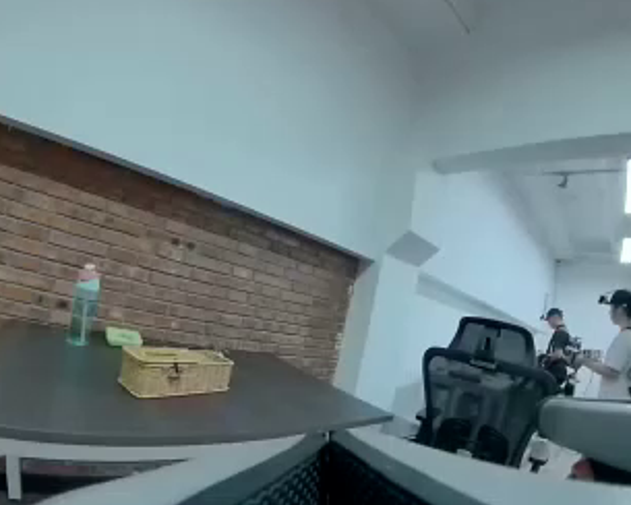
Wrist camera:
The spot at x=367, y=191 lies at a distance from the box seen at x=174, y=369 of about 4.9 ft.
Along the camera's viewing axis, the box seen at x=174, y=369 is 2.4 ft out.
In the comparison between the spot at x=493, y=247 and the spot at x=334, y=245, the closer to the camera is the spot at x=334, y=245.
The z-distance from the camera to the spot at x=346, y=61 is 5.8 ft.
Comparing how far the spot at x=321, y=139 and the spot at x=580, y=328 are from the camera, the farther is the spot at x=580, y=328.
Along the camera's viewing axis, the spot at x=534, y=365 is 3.1 ft out.
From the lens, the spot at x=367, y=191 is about 6.2 ft away.
